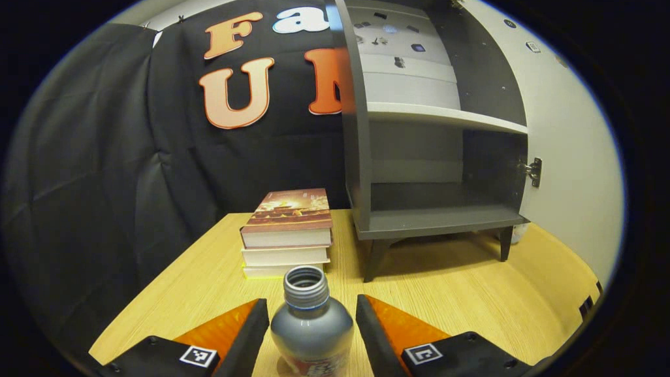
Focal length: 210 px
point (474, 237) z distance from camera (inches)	18.4
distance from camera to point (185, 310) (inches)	9.4
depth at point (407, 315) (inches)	4.0
